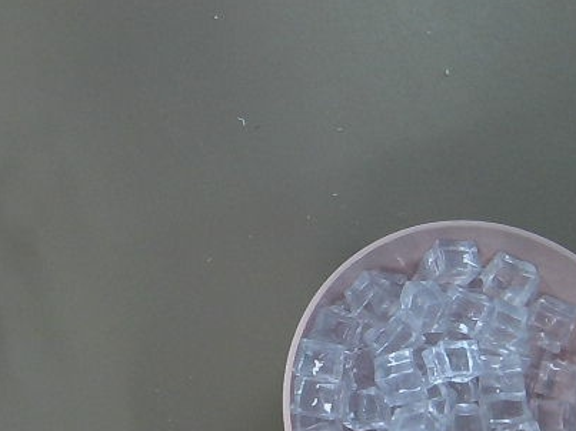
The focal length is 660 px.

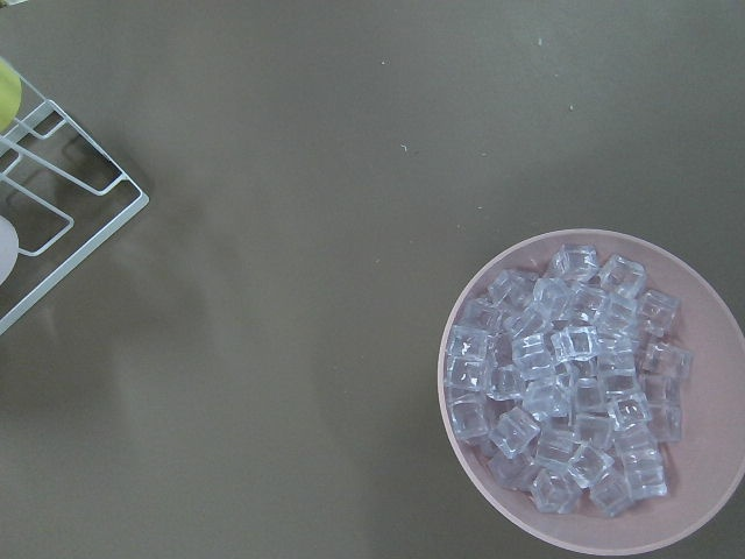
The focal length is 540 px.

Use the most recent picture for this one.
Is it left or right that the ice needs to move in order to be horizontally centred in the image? left
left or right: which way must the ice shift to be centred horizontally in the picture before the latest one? left
